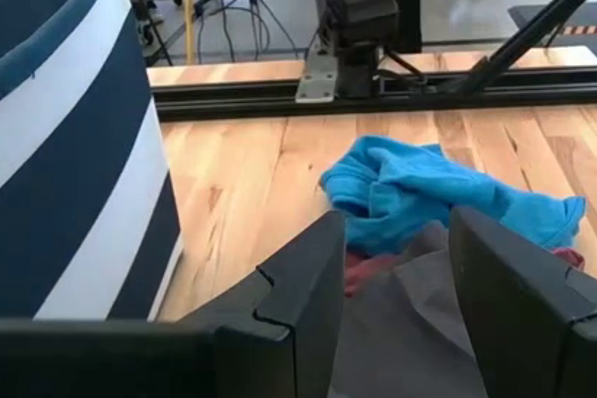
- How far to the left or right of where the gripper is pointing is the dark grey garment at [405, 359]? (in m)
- 0.015 m to the right
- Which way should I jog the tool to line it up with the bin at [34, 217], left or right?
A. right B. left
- B
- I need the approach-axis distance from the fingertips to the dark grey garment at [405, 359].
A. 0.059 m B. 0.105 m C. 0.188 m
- B
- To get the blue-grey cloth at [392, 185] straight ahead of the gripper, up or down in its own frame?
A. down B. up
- A
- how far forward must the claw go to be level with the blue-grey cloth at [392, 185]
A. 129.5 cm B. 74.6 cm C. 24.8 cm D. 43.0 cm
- C
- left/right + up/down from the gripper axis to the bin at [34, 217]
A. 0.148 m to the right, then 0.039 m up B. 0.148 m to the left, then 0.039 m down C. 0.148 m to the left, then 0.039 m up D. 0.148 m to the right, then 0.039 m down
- B
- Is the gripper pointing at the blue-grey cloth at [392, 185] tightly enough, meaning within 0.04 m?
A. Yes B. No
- B
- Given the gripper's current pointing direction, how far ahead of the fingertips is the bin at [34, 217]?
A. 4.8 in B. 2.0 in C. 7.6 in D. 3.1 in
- D
